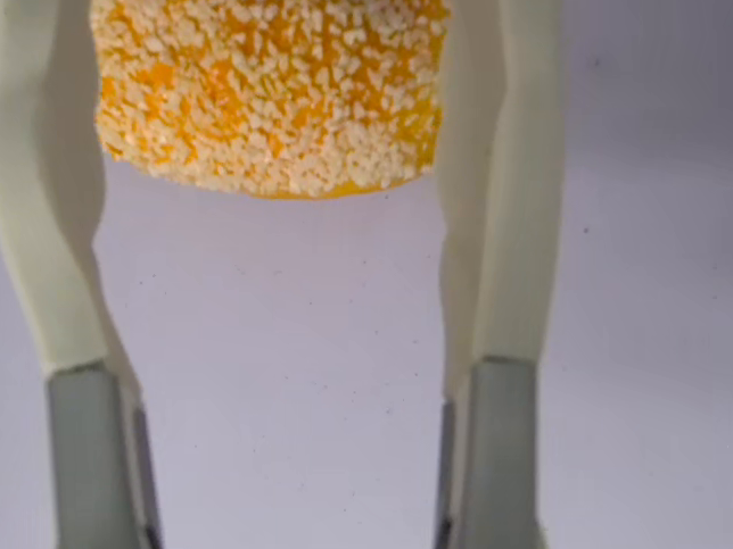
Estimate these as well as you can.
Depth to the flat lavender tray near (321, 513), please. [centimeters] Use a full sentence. The distance from the camera to the flat lavender tray near (321, 513) is 19.2 cm.
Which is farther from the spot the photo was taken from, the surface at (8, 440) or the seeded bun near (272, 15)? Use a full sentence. Seen from the camera, of the surface at (8, 440) and the seeded bun near (272, 15) the further one is the surface at (8, 440).
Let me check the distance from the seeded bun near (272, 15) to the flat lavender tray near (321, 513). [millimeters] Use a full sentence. Measured in 3D, the distance from the seeded bun near (272, 15) to the flat lavender tray near (321, 513) is 113 mm.
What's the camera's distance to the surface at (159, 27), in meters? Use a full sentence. The surface at (159, 27) sits 0.143 m from the camera.
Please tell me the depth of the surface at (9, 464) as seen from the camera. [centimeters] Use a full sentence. The surface at (9, 464) sits 23.9 cm from the camera.
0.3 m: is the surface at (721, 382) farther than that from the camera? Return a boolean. False
